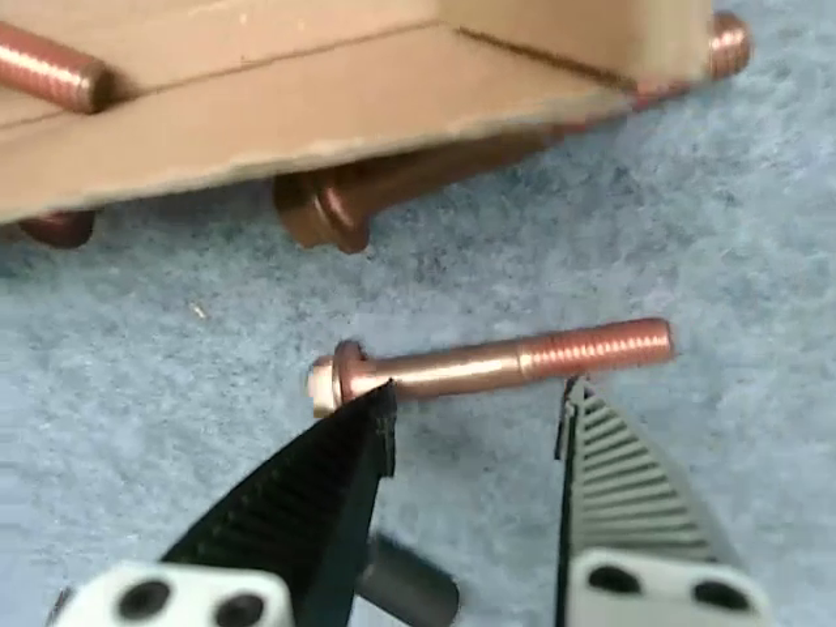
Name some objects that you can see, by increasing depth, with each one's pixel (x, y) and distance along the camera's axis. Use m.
- copper bolt: [333, 380], 0.128 m
- black cylinder: [395, 579], 0.165 m

